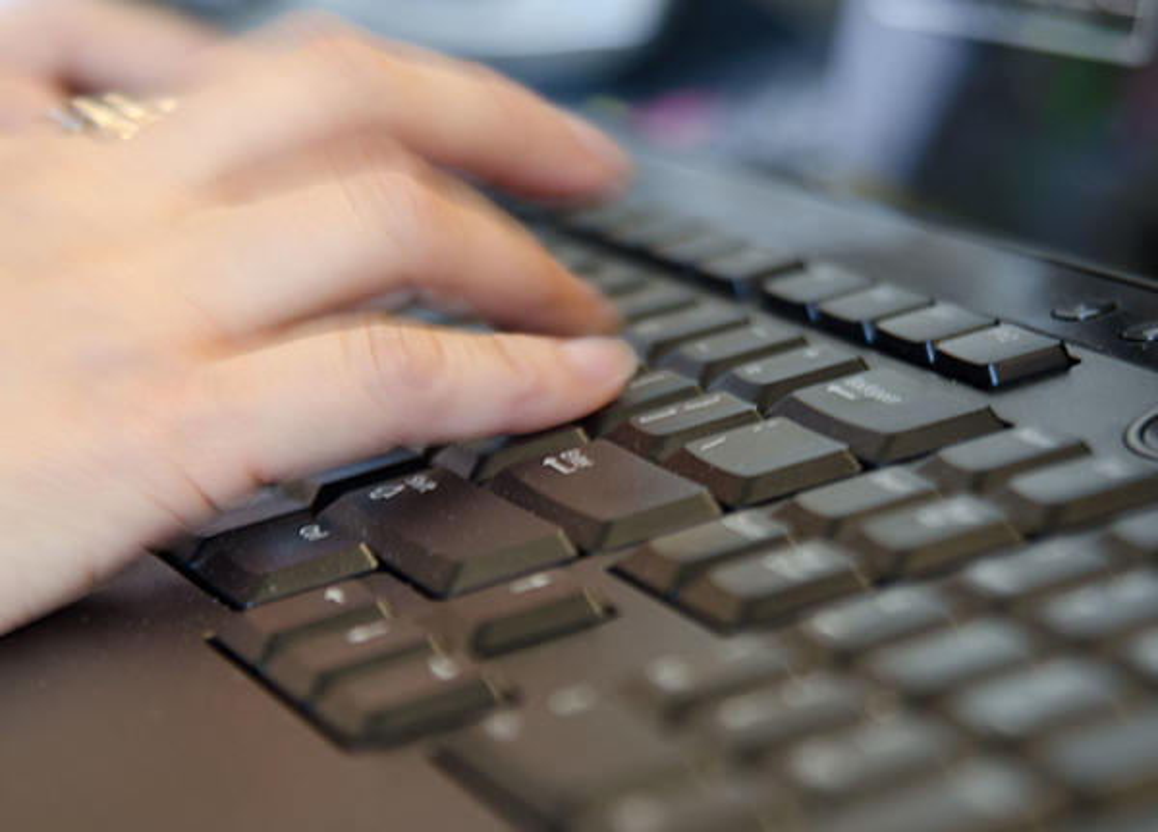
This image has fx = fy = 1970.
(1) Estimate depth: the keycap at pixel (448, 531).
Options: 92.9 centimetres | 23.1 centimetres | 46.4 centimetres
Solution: 23.1 centimetres
